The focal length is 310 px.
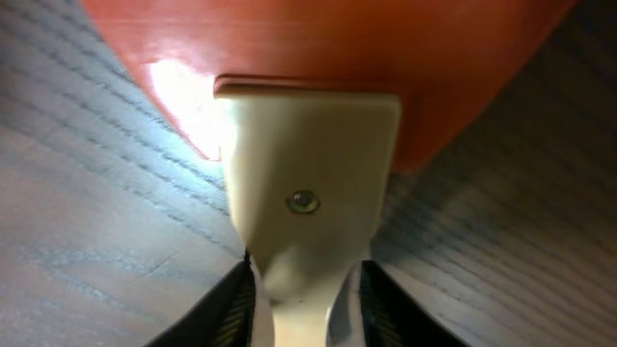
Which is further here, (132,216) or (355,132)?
(132,216)

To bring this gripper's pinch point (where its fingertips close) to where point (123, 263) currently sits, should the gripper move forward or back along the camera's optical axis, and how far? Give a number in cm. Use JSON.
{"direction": "forward", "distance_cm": 1.8}

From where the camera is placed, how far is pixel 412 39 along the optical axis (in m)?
0.057

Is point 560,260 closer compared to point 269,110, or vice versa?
point 269,110

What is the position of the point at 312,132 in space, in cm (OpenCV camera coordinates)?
(0.2, -0.8, 6.6)

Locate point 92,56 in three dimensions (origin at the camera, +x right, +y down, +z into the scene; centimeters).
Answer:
(-4.8, -2.6, 7.0)

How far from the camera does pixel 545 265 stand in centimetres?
9.8

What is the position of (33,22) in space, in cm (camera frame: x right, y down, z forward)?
(-5.8, -3.2, 6.6)

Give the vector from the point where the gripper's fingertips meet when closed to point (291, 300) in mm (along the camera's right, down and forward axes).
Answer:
(-4, 7, 8)

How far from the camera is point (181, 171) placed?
0.087 meters

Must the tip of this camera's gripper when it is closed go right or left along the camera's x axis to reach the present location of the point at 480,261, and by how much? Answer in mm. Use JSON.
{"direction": "right", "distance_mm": 56}

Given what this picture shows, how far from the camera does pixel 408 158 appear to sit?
0.252 feet

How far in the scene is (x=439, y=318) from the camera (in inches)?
4.66

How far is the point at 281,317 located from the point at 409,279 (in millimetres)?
47

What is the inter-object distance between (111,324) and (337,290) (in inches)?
4.33

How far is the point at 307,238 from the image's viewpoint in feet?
0.278

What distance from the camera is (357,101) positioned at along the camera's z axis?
0.062 metres

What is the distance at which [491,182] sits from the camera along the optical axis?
82 millimetres

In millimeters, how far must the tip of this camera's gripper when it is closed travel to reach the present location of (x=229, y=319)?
30

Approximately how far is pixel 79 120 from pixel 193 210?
3.8cm

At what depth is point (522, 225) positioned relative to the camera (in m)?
0.089

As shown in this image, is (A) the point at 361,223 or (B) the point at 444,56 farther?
(A) the point at 361,223

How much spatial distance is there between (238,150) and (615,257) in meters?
0.116

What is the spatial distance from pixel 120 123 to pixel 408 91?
7.0cm
